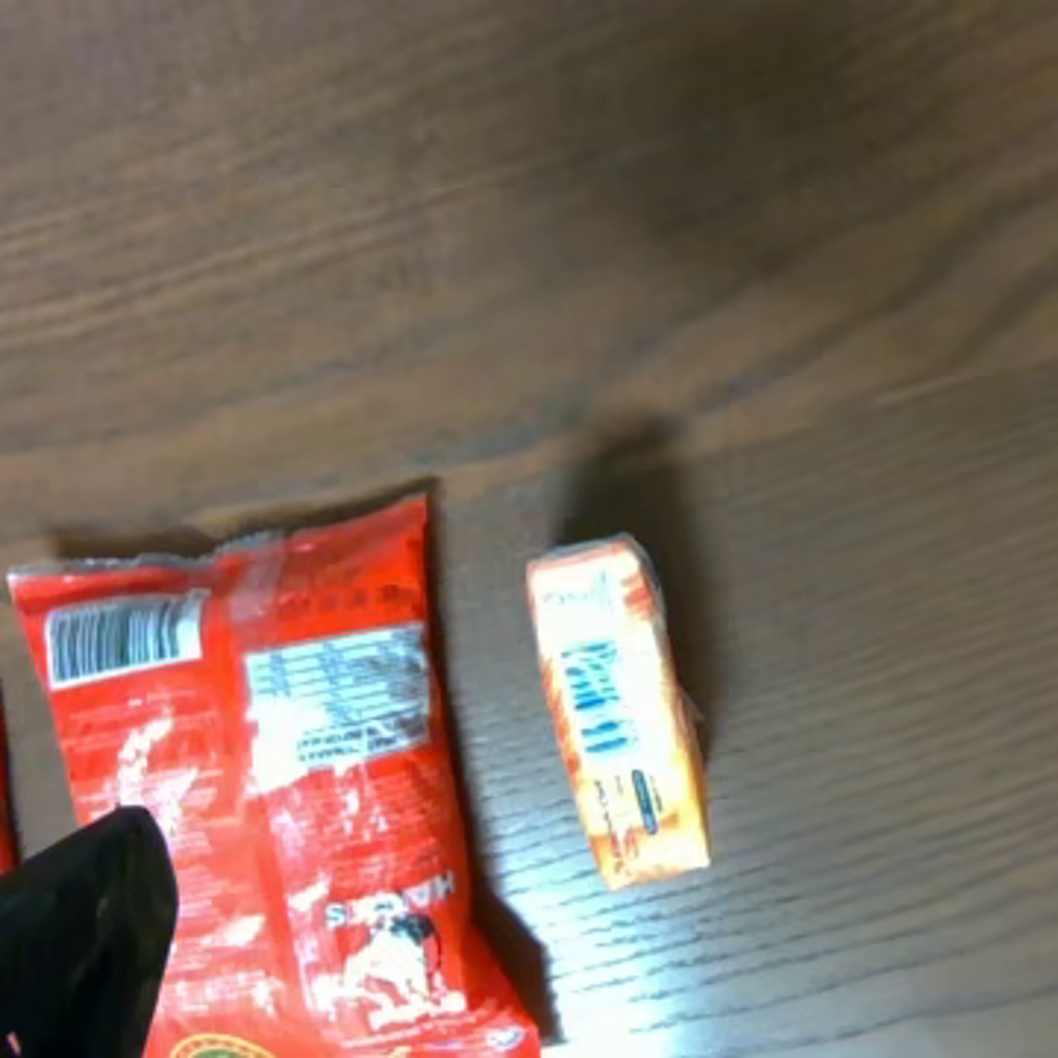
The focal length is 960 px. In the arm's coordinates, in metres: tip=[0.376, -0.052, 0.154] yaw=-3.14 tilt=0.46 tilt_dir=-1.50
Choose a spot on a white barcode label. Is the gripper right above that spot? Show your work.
White barcode label: pixel (116, 636)
Where the gripper would land: (646, 702)
Error right in the picture ≈ -0.132 m
Error up in the picture ≈ 0.011 m
Picture right, in the arm's axes = (cos(yaw), sin(yaw)) = (cos(-3.14), sin(-3.14)) = (-1.000, -0.002)
Picture up, in the arm's axes = (-sin(yaw), cos(yaw)) = (0.002, -1.000)
Move = error right × picture right + error up × picture up = -0.132 × (-1.000, -0.002) + 0.011 × (0.002, -1.000) = (0.132, -0.011) m
Target = tip + move = (0.376, -0.052) + (0.132, -0.011) = (0.508, -0.063) m
Length of the move = √(0.132² + (-0.011)²) = 0.132 m
Lined up (within 0.02 m)? 0.132 ≥ 0.02, so no
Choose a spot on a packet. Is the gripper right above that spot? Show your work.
Packet: pixel (612, 689)
Where the gripper would land: (646, 702)
Error right in the picture ≈ -0.007 m
Error up in the picture ≈ 0.003 m
Picture right, in the arm's axes = (cos(yaw), sin(yaw)) = (cos(-3.14), sin(-3.14)) = (-1.000, -0.002)
Picture up, in the arm's axes = (-sin(yaw), cos(yaw)) = (0.002, -1.000)
Move = error right × picture right + error up × picture up = -0.007 × (-1.000, -0.002) + 0.003 × (0.002, -1.000) = (0.007, -0.003) m
Target = tip + move = (0.376, -0.052) + (0.007, -0.003) = (0.383, -0.055) m
Length of the move = √(0.007² + (-0.003)²) = 0.008 m
Lined up (within 0.02 m)? 0.008 < 0.02, so yes
